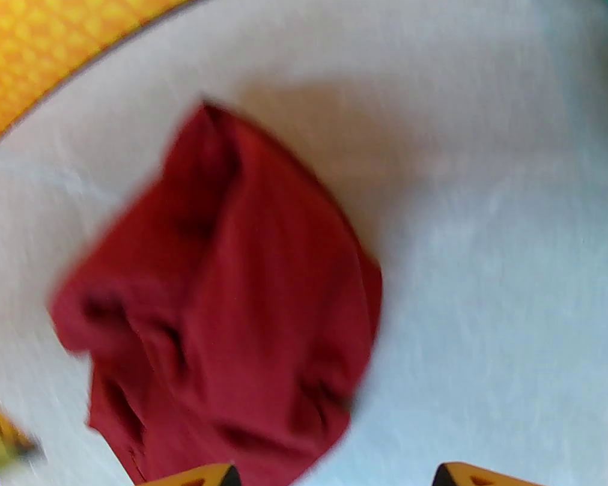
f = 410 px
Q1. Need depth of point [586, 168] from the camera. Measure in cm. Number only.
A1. 19.9

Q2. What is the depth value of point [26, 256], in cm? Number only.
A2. 41.4

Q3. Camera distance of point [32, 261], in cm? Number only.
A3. 40.5

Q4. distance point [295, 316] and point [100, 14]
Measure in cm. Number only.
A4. 44.1

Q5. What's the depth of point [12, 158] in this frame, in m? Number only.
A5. 0.487

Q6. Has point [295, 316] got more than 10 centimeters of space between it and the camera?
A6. Yes

